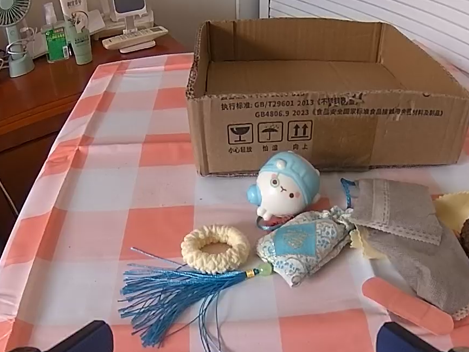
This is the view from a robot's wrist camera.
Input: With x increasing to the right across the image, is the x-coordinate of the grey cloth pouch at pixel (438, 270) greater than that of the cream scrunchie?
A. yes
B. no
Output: A
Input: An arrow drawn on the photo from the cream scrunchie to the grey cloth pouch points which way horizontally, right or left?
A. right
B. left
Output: A
